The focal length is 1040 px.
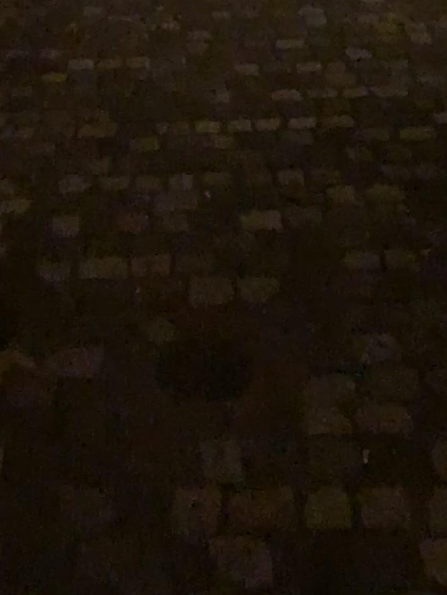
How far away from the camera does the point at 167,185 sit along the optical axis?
255 centimetres

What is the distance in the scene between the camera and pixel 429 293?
6.99ft

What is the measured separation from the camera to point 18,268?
225 centimetres

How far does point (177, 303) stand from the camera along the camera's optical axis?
2.13 m

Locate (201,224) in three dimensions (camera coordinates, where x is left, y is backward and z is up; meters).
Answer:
(0.05, -2.39, 0.17)

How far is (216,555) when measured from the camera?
1579mm

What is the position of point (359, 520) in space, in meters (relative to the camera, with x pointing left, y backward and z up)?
(-0.21, -1.63, -0.34)

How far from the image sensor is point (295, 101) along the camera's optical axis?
2.95 metres

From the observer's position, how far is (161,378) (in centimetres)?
194

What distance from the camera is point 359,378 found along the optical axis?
1.92 m

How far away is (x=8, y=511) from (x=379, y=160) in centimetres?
140

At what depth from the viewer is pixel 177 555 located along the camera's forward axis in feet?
5.19

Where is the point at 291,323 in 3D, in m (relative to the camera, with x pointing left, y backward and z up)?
(-0.13, -2.07, -0.05)
